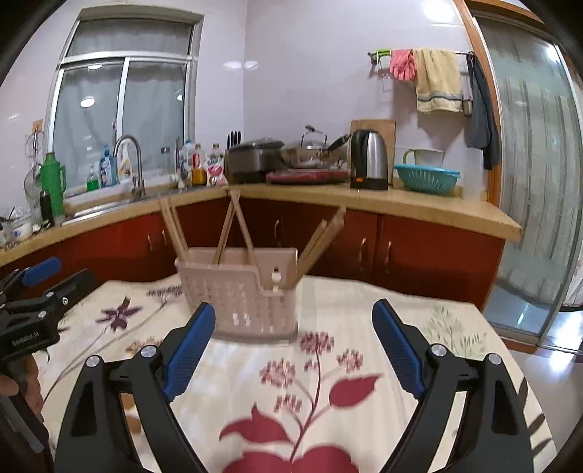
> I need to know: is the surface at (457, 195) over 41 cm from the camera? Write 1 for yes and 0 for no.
1
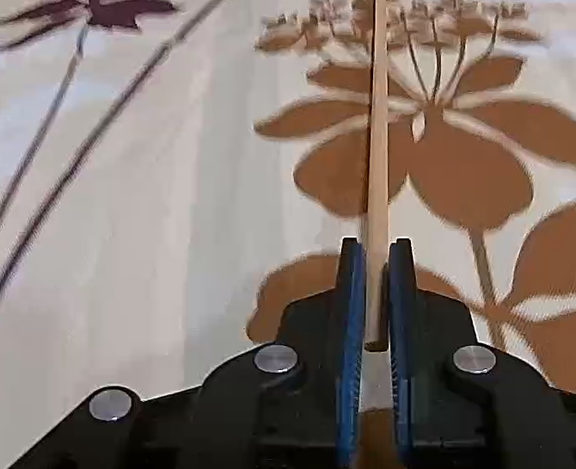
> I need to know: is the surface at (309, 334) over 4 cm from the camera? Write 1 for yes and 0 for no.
1
